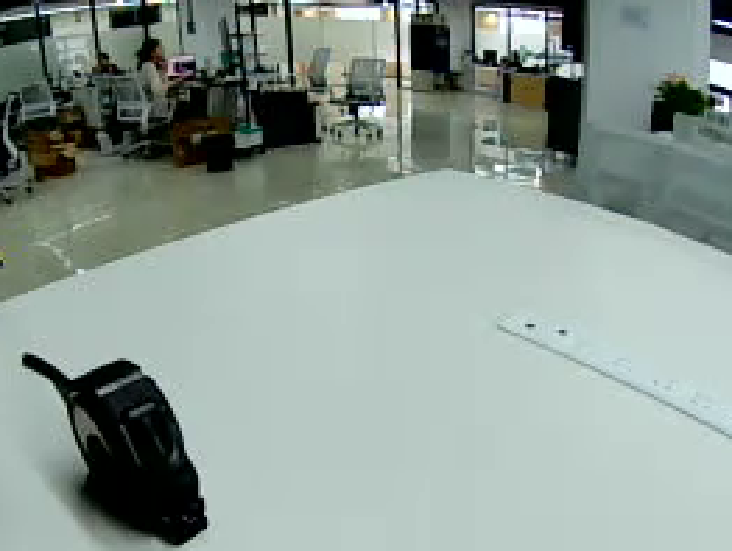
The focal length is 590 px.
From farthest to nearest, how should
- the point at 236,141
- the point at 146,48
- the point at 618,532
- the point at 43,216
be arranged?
the point at 146,48 > the point at 236,141 > the point at 43,216 > the point at 618,532

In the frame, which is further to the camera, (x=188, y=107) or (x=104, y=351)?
(x=188, y=107)

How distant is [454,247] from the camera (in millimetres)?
796

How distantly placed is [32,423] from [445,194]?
2.707ft

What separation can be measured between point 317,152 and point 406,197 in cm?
428.8

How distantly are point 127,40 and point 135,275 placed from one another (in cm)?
603.4

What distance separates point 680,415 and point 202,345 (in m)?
0.436

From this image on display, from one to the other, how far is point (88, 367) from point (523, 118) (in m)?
6.048

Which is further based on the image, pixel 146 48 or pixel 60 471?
pixel 146 48

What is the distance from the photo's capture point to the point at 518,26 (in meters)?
6.050

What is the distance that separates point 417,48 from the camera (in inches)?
245.62

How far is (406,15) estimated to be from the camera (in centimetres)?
629.7

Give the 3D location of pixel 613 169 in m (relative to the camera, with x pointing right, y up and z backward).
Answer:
(0.512, 0.233, -1.131)

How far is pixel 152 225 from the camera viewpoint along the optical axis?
3.346 m

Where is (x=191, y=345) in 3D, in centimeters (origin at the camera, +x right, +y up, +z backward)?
(-15.9, -6.3, -51.9)

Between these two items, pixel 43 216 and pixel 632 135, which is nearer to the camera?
pixel 632 135

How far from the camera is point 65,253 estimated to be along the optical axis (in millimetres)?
2953

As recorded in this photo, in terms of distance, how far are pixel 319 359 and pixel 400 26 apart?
6269 millimetres

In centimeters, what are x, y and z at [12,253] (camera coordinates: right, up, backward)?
(-200.3, 20.4, -298.1)

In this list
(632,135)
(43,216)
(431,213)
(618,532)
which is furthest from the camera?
(43,216)

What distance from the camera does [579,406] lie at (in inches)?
18.13

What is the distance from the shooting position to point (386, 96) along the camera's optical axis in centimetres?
616.2

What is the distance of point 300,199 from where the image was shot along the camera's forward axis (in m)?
3.789
